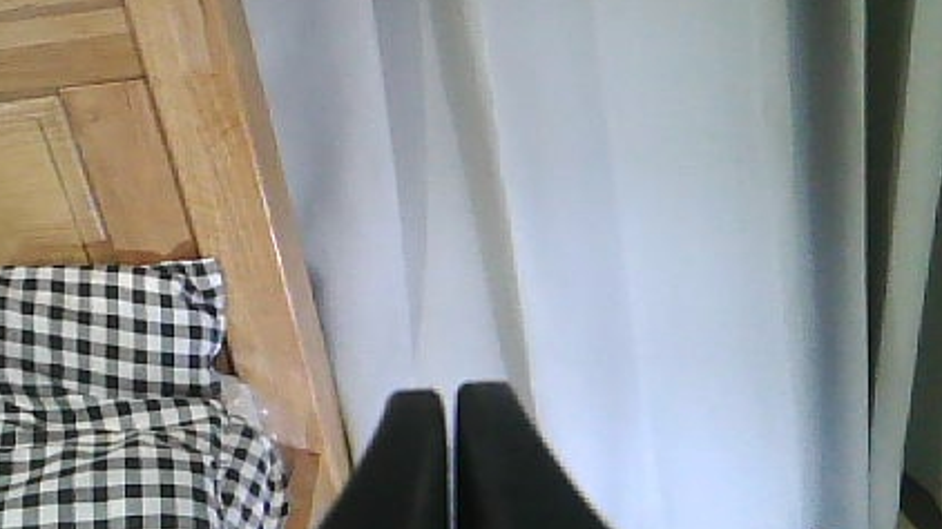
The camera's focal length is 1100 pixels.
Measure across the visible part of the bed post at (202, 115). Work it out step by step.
Physical size ≈ 7.7 cm
Edges: (163, 126), (265, 100)
Size in the image = √((265 − 163)² + (126 − 100)²) = 105 px
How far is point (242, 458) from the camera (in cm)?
79.9
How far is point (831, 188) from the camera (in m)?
1.010
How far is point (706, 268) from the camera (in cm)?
92.0
